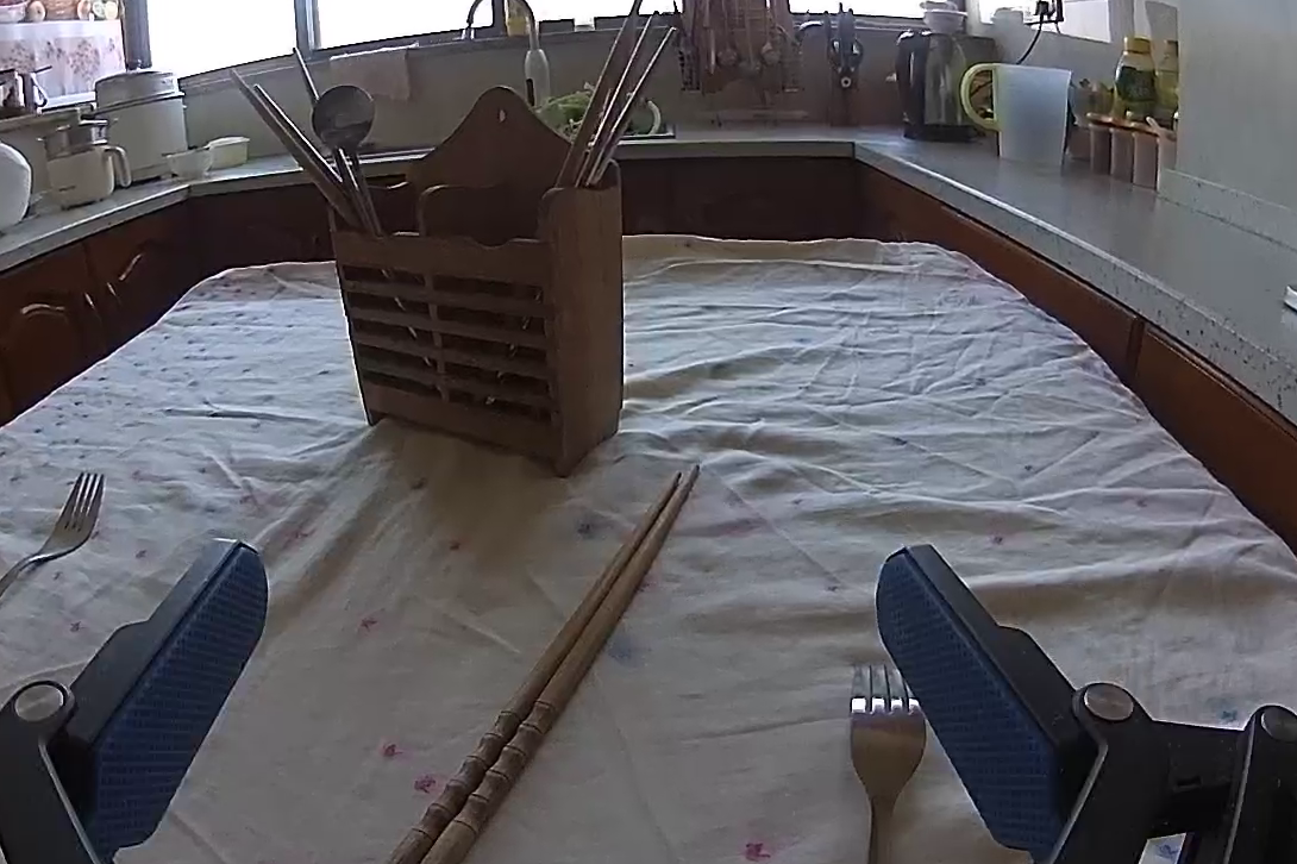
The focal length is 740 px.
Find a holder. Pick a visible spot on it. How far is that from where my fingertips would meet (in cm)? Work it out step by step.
Where the fingertips would meet: at (573, 535), depth ≈ 12.9 cm
Holder: at (482, 319), depth ≈ 35.5 cm
Forward = object depth - fingertip depth = 35.5 - 12.9 = 22.6 cm
Right of the fingertips ≈ -4.2 cm
Down from the fingertips ≈ -4.3 cm
Total distance = sqrt(forward^2 + right^2 + down^2) = sqrt(22.6^2 + (-4.2)^2 + (-4.3)^2) = 23.4 cm
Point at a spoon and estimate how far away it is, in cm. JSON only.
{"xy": [344, 110], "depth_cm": 36.0}
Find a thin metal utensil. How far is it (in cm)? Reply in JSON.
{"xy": [73, 528], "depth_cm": 30.8}
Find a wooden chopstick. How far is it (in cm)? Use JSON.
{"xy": [549, 706], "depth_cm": 21.0}
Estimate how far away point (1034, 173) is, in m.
0.873
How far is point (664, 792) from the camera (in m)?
0.180
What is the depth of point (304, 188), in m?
1.452
